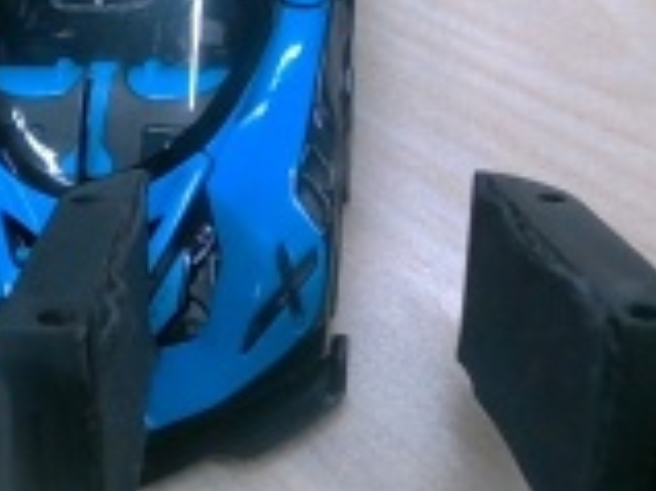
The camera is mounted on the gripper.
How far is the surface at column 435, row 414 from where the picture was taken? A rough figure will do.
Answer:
about 122 millimetres
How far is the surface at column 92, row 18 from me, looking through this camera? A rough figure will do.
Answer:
about 119 millimetres
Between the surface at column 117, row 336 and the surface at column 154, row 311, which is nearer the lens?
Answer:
the surface at column 117, row 336
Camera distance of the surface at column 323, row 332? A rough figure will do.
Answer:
about 116 millimetres
